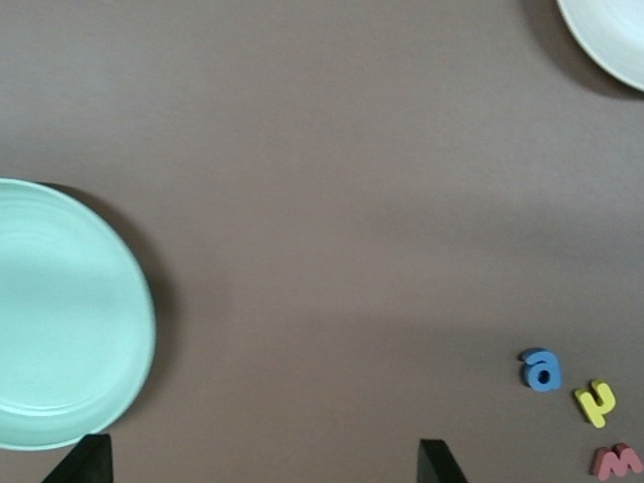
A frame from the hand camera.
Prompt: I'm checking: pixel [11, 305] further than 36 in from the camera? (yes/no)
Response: No.

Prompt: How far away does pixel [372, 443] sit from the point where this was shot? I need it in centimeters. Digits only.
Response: 40.4

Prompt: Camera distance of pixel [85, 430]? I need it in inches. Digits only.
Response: 14.5

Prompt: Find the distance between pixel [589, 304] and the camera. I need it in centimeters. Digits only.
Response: 39.2

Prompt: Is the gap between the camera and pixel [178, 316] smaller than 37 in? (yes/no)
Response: Yes.

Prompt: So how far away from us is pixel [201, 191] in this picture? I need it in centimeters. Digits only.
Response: 36.7

